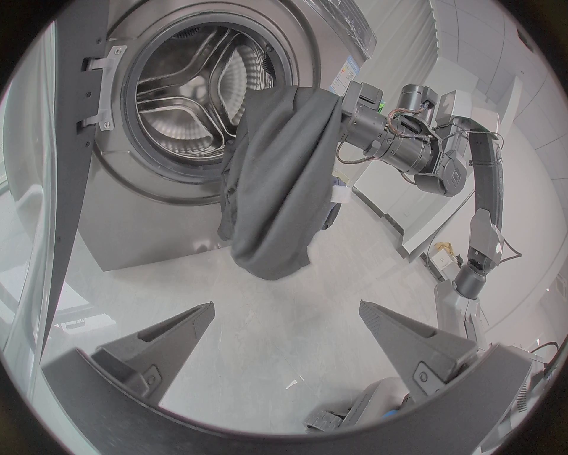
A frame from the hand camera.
Input: I'd like the distance from the camera to the spot at x=182, y=244. (Unit: inches) Reply in plain English.
Output: The z-distance from the camera to the spot at x=182, y=244 is 15.7 inches.
Input: Compute the depth of the spot at x=367, y=246 in camera coordinates. (Unit: inches) Reply in plain English.
Output: The range from the camera to the spot at x=367, y=246 is 47.1 inches.
Input: How far is the spot at x=153, y=305 from me, looking through this camera (inches)? Reply in plain English.
Output: Relative to the camera, the spot at x=153, y=305 sits at a depth of 12.2 inches.
